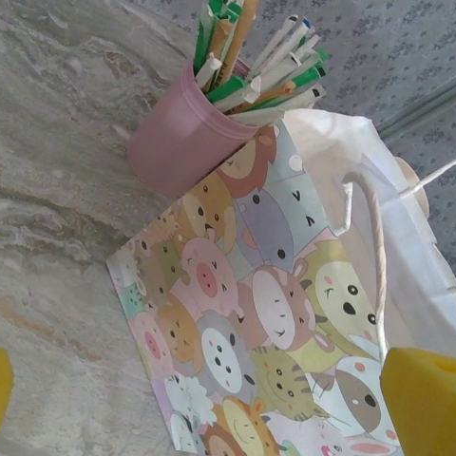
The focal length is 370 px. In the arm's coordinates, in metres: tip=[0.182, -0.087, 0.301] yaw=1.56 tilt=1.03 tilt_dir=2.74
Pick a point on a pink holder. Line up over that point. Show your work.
Pink holder: pixel (179, 144)
Where the gripper would land: (10, 400)
Gap right in the picture ≈ 0.106 m
Gap up in the picture ≈ 0.257 m
Picture right, in the arm's axes = (cos(yaw), sin(yaw)) = (cos(1.56), sin(1.56)) = (0.011, 1.000)
Picture up, in the arm's axes = (-sin(yaw), cos(yaw)) = (-1.000, 0.011)
Move = gap right × picture right + gap up × picture up = 0.106 × (0.011, 1.000) + 0.257 × (-1.000, 0.011) = (-0.256, 0.109) m
Target = tip + move = (0.182, -0.087) + (-0.256, 0.109) = (-0.074, 0.022) m
Distance to move = √((-0.256)² + 0.109²) = 0.278 m
Already lined up (within 0.02 m)? 0.278 ≥ 0.02, so no
